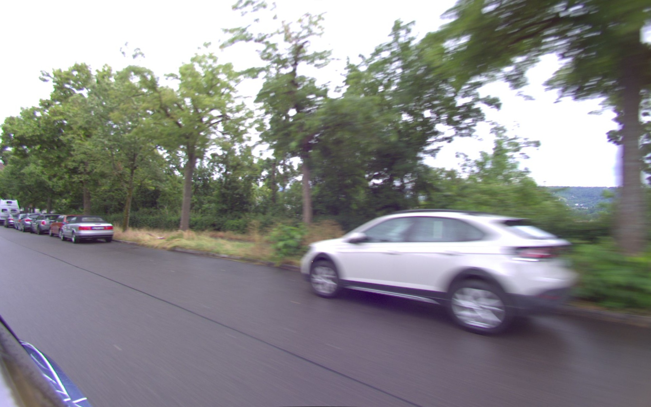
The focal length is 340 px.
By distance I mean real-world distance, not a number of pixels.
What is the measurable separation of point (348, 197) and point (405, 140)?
10.8 feet

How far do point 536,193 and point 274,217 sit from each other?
12.3m

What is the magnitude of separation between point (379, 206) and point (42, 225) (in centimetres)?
2408

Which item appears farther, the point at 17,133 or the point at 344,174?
the point at 17,133

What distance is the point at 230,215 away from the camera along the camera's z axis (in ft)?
69.8

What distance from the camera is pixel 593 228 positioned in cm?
842

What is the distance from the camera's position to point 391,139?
10.7 m

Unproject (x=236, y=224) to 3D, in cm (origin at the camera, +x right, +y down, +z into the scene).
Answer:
(-476, 120, 1918)

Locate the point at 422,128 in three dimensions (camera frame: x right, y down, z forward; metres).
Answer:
(3.92, -2.74, 12.91)

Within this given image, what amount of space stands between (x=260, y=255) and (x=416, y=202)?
6294 millimetres

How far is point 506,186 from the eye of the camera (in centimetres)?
1471

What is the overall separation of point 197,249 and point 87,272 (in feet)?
14.9

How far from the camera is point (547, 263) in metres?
3.86

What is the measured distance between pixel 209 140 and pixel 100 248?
6700 mm

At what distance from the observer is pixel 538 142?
702 inches

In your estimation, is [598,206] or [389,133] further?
[598,206]

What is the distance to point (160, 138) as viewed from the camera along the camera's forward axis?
51.5 ft

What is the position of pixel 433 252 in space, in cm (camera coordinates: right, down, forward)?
(151, 65, 452)

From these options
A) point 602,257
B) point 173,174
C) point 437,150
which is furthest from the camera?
point 173,174

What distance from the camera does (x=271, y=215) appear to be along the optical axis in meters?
21.1

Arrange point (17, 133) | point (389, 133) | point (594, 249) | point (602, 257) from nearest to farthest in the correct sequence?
1. point (602, 257)
2. point (594, 249)
3. point (389, 133)
4. point (17, 133)

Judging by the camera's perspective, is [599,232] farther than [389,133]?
No

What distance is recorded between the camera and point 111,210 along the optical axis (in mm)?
32488
